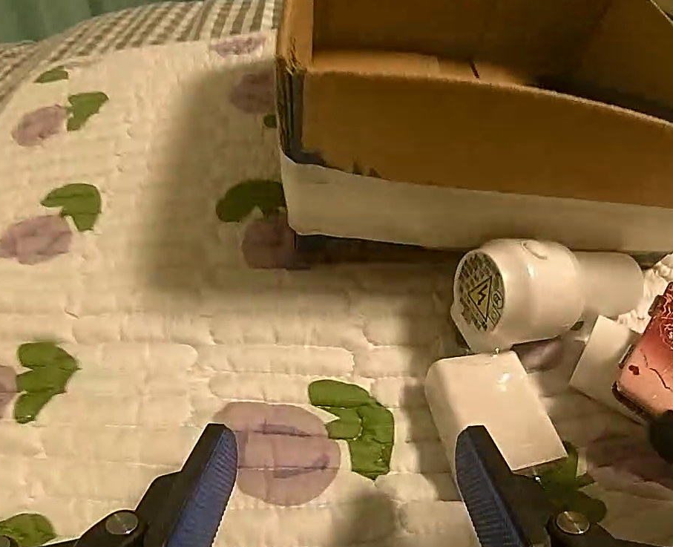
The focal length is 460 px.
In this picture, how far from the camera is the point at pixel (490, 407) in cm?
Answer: About 15.4 centimeters
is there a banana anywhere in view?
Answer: No, there's no banana in view.
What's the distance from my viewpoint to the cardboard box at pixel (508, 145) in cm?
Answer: About 14.1 centimeters
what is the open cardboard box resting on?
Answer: the patterned quilt
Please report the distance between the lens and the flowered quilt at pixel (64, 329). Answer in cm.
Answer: About 17.5 centimeters
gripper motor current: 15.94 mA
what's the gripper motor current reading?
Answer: The gripper motor current is 15.94 mA.
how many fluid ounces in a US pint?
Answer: 16 fluid ounces
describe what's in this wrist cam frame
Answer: A two-fingered gripper is over a quilt with a purple and green pattern, with an open cardboard box, some white objects and a reddish case lying on it.
